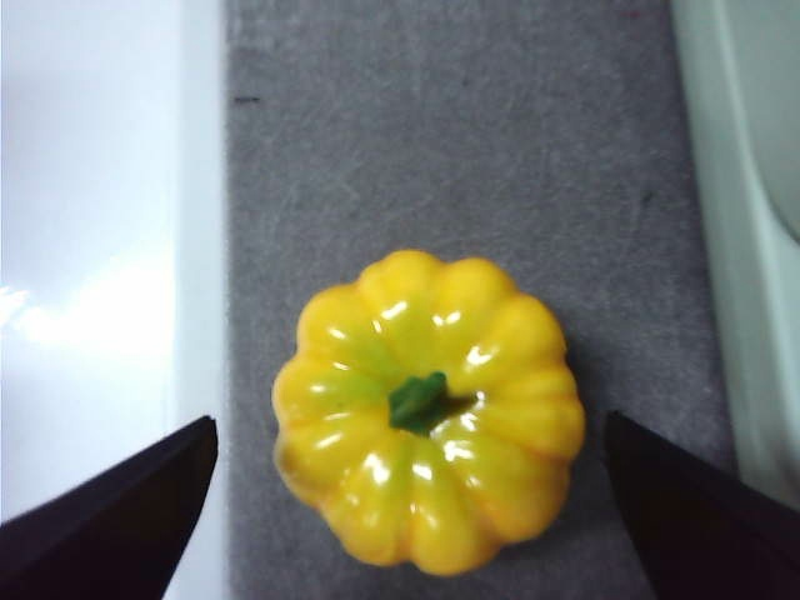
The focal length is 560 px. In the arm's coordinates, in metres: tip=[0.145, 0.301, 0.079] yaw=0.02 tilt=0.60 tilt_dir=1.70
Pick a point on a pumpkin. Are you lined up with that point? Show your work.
Pumpkin: at (428, 480)
Spot straight below the gripper: (415, 433)
Offset right in the picture ≈ 0.003 m
Offset up in the picture ≈ -0.009 m
Picture right, in the arm's axes = (cos(yaw), sin(yaw)) = (cos(0.02), sin(0.02)) = (1.000, 0.020)
Picture up, in the arm's axes = (-sin(yaw), cos(yaw)) = (-0.020, 1.000)
Move = offset right × picture right + offset up × picture up = 0.003 × (1.000, 0.020) + (-0.009) × (-0.020, 1.000) = (0.003, -0.009) m
Goal = tip + move = (0.145, 0.301) + (0.003, -0.009) = (0.148, 0.292) m
Length of the move = √(0.003² + (-0.009)²) = 0.009 m
Lined up (within 0.02 m)? 0.009 < 0.02, so yes
